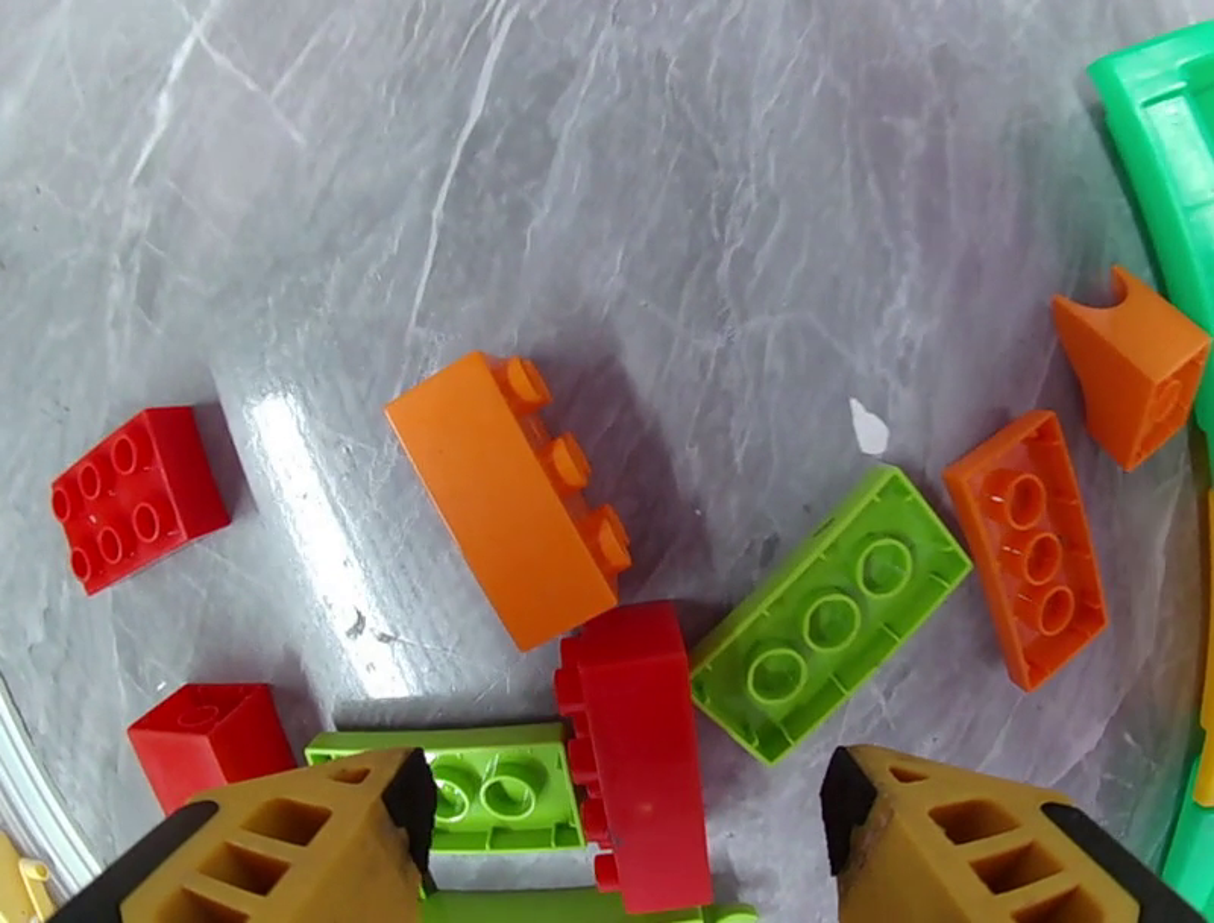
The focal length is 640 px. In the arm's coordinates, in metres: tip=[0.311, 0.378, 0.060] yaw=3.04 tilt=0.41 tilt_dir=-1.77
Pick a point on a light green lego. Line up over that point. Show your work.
Light green lego: at (882, 562)
Spot straight below the gripper: (631, 734)
Error right in the image ≈ 0.056 m
Error up in the image ≈ 0.024 m
Image right, in the arm's axes = (cos(yaw), sin(yaw)) = (cos(3.04), sin(3.04)) = (-0.995, 0.101)
Image up, in the arm's axes = (-sin(yaw), cos(yaw)) = (-0.101, -0.995)
Move = error right · image right + error up · image up = 0.056 · (-0.995, 0.101) + 0.024 · (-0.101, -0.995) = (-0.058, -0.018) m
Target = tip + move = (0.311, 0.378) + (-0.058, -0.018) = (0.253, 0.360) m
Length of the move = √((-0.058)² + (-0.018)²) = 0.061 m
Already lined up (within 0.02 m)? 0.061 ≥ 0.02, so no
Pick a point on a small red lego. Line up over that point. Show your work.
Small red lego: at (213, 735)
Spot straight below the gripper: (631, 734)
Error right in the image ≈ -0.093 m
Error up in the image ≈ -0.013 m
Image right, in the arm's axes = (cos(yaw), sin(yaw)) = (cos(3.04), sin(3.04)) = (-0.995, 0.101)
Image up, in the arm's axes = (-sin(yaw), cos(yaw)) = (-0.101, -0.995)
Move = error right · image right + error up · image up = -0.093 · (-0.995, 0.101) + (-0.013) · (-0.101, -0.995) = (0.094, 0.004) m
Target = tip + move = (0.311, 0.378) + (0.094, 0.004) = (0.405, 0.382) m
Length of the move = √(0.094² + 0.004²) = 0.094 m
Already lined up (within 0.02 m)? 0.094 ≥ 0.02, so no
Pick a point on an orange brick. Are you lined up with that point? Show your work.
Orange brick: at (545, 556)
Spot straight below the gripper: (631, 734)
Error right in the image ≈ -0.013 m
Error up in the image ≈ 0.034 m
Image right, in the arm's axes = (cos(yaw), sin(yaw)) = (cos(3.04), sin(3.04)) = (-0.995, 0.101)
Image up, in the arm's axes = (-sin(yaw), cos(yaw)) = (-0.101, -0.995)
Move = error right · image right + error up · image up = -0.013 · (-0.995, 0.101) + 0.034 · (-0.101, -0.995) = (0.010, -0.035) m
Target = tip + move = (0.311, 0.378) + (0.010, -0.035) = (0.321, 0.343) m
Length of the move = √(0.010² + (-0.035)²) = 0.036 m
Lined up (within 0.02 m)? 0.036 ≥ 0.02, so no
